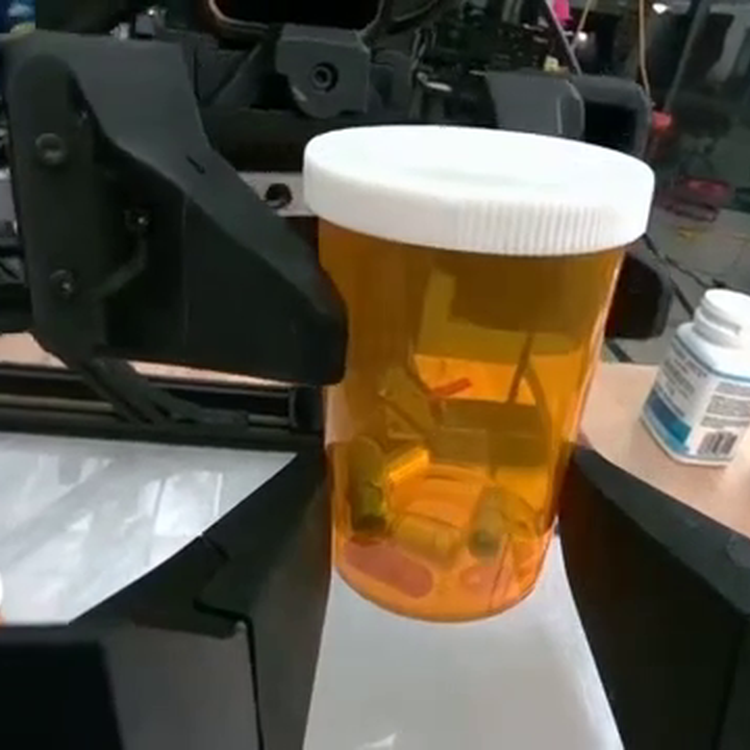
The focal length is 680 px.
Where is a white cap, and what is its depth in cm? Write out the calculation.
Position in the image: (436, 186)
Endpoints: (305, 176), (652, 205)
Span in pixels = √((652 - 305)² + (205 - 176)²) = 348 px
Real span ≈ 4.5 cm
Depth = focal length · real span / span in pixels = 680 · 4.5 / 348 = 8.8 cm
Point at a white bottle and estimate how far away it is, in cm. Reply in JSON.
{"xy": [715, 373], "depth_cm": 32.4}
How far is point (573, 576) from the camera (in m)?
0.098
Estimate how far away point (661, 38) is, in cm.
401.9
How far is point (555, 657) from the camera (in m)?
0.417
